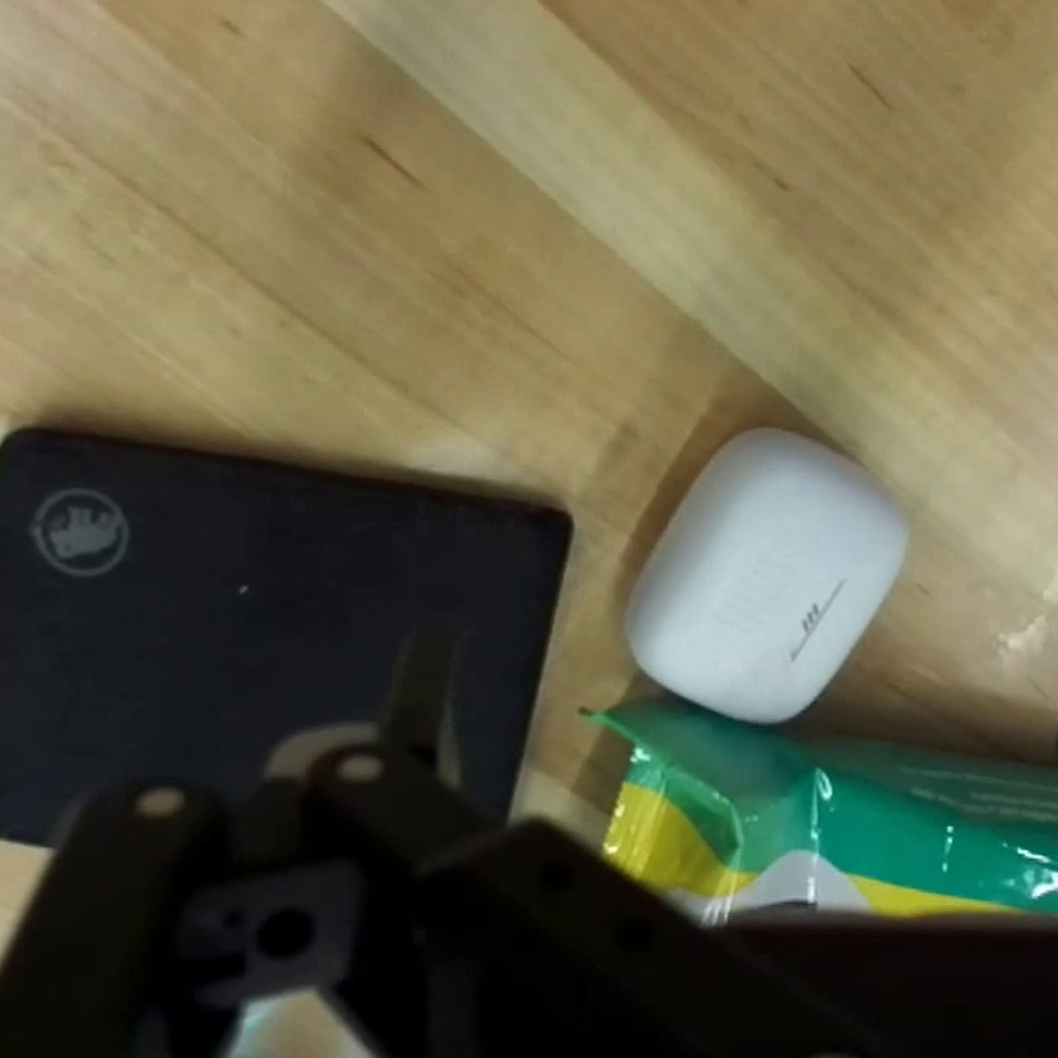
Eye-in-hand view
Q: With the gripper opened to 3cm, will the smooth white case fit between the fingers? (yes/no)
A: No
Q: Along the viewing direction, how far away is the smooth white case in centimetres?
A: 22.9
